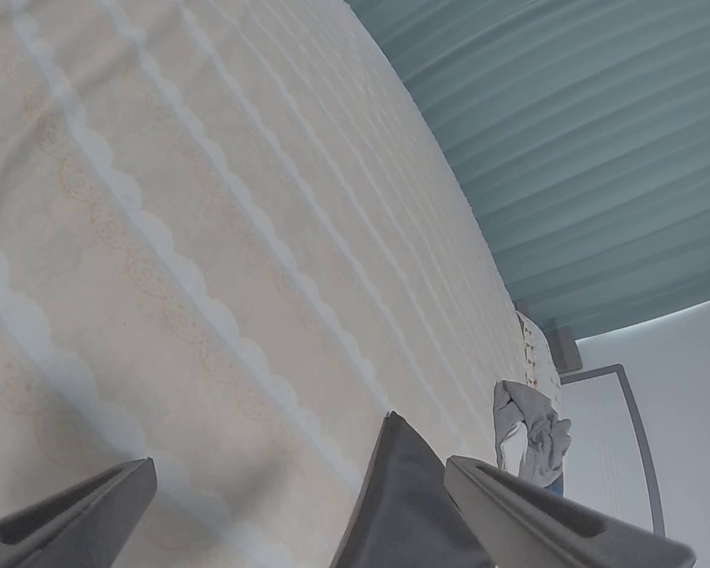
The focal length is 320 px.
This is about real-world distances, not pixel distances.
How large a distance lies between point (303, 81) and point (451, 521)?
1.711 ft

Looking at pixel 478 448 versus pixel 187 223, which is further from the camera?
pixel 478 448

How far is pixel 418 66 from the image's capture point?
1.333 m

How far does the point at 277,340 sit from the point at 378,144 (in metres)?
0.416

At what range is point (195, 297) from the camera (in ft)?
0.488

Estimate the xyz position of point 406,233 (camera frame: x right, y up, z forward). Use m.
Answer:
(0.073, 0.070, 0.448)

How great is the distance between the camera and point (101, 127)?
5.00 inches

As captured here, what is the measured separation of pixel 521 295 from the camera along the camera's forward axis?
1.718 metres

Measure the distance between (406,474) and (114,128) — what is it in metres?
0.316

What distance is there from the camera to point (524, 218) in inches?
59.77

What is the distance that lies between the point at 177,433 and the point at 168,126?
0.586 ft

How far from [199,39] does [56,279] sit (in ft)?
0.820

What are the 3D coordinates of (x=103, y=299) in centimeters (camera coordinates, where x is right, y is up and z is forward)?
(-10.5, -0.5, 10.8)

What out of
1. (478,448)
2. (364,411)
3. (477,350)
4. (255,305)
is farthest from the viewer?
(477,350)

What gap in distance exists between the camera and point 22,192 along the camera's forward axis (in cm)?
8.7

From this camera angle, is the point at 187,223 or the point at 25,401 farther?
the point at 187,223

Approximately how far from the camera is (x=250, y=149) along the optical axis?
0.742ft

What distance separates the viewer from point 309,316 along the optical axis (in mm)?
220

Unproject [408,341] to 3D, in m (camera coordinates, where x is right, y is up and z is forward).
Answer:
(0.058, -0.061, 0.340)

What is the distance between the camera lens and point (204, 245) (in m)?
0.164

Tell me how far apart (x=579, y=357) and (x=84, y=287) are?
203.4 cm

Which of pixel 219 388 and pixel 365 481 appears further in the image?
pixel 365 481

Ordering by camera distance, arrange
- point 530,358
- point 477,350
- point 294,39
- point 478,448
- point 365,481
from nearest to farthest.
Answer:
1. point 365,481
2. point 294,39
3. point 478,448
4. point 477,350
5. point 530,358
